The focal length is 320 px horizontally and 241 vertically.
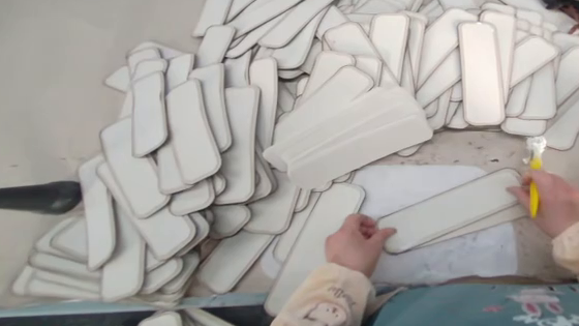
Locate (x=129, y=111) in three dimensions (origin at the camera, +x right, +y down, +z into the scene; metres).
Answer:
(-0.273, -0.135, 0.739)

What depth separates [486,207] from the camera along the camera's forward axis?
457mm

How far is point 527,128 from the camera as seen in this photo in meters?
0.415

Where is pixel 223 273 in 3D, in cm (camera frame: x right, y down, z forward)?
(-7.7, 20.9, 61.7)

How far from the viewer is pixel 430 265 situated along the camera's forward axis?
1.611 ft

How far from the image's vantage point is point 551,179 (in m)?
0.347

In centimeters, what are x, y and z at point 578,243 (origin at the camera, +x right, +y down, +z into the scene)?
(31.9, 13.5, 31.0)

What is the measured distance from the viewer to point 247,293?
600 mm

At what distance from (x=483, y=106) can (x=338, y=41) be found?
29.5 centimetres

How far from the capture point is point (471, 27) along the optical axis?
44.3cm

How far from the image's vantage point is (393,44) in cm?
48.2

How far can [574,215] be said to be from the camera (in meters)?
0.344

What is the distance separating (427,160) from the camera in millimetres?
512
